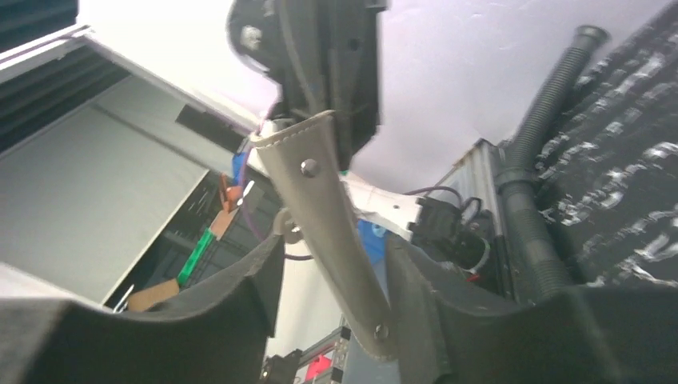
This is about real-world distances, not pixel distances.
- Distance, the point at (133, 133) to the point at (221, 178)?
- I get 0.91 m.
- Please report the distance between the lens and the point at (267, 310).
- I'd say 0.11 m.
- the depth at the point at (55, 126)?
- Approximately 2.95 m.
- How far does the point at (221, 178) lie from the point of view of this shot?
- 3.11 m from the camera.
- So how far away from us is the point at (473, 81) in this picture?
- Approximately 0.71 m.
